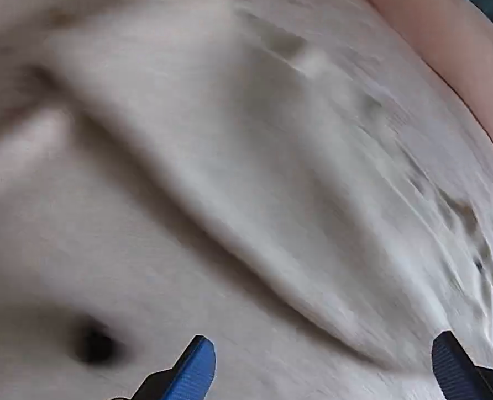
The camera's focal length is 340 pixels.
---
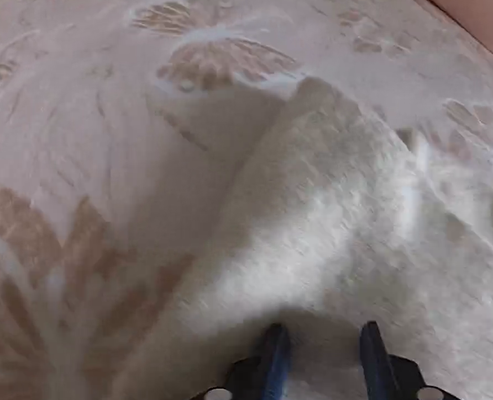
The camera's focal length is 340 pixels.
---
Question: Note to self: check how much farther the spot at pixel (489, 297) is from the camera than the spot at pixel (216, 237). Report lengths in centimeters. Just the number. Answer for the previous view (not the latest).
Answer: 14.1

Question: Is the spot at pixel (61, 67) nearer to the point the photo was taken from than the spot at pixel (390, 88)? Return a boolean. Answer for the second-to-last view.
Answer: true

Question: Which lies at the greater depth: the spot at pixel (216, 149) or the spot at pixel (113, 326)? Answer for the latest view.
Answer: spot at pixel (216, 149)

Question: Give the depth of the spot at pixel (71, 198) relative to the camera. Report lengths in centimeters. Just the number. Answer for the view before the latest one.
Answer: 13.0

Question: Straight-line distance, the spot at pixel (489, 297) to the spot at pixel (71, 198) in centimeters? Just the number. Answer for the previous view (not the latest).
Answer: 40.3

